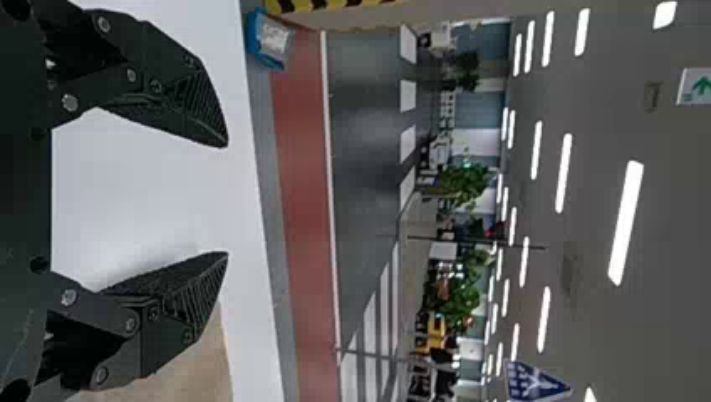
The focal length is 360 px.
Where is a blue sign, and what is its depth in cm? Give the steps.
Pixel: (534, 386)
Edge pixels: (508, 381), (562, 381)
Span in the image = 562 − 508 = 54 px
Physical span ≈ 42.3 cm
Depth = focal length × physical span ÷ span in the image = 360 × 42.3 ÷ 54 = 282.0 cm
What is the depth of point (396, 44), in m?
5.88
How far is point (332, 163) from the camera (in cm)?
332.1
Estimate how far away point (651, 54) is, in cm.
330.0
